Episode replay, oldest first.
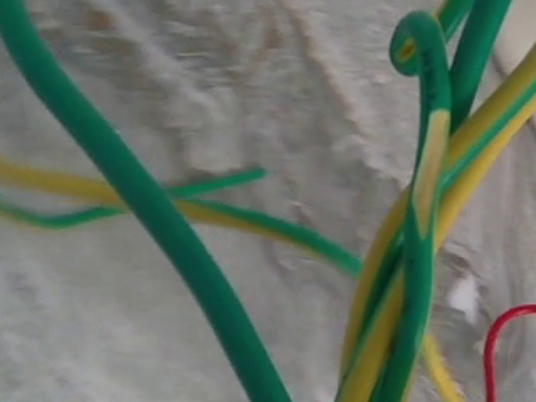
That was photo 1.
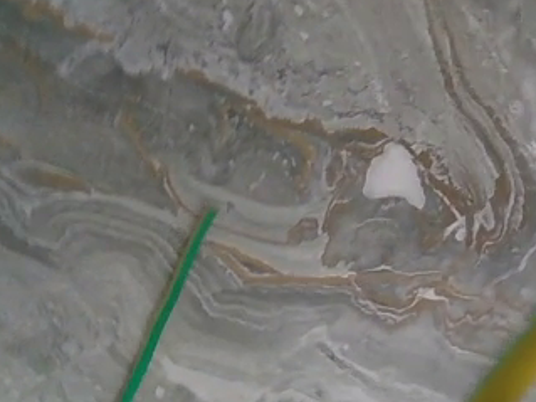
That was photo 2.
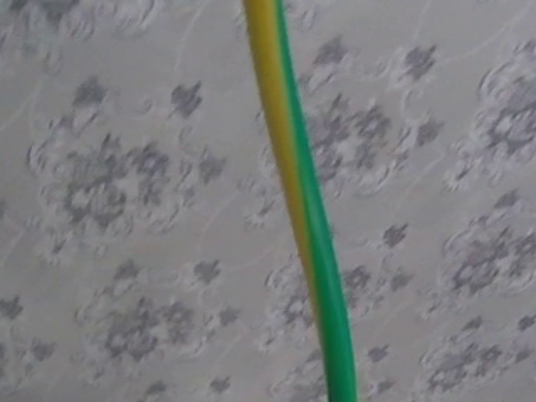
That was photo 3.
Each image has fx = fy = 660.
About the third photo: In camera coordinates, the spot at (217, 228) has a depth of 28.6 cm.
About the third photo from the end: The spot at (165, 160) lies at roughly 16.7 cm from the camera.
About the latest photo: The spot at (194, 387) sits 35.3 cm from the camera.
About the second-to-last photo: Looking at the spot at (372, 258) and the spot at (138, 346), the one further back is the spot at (372, 258).
